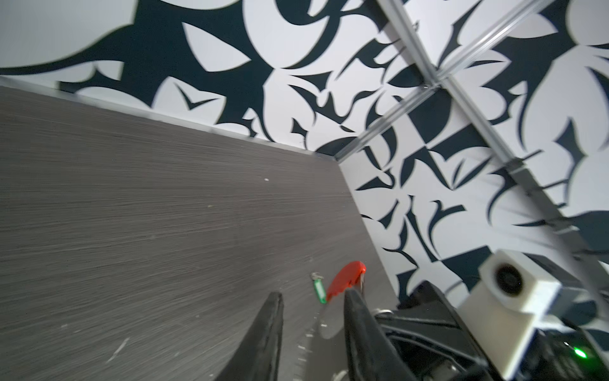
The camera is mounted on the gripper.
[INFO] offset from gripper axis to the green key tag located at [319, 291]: 1 inch right and 13 inches down
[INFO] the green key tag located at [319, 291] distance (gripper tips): 17 inches
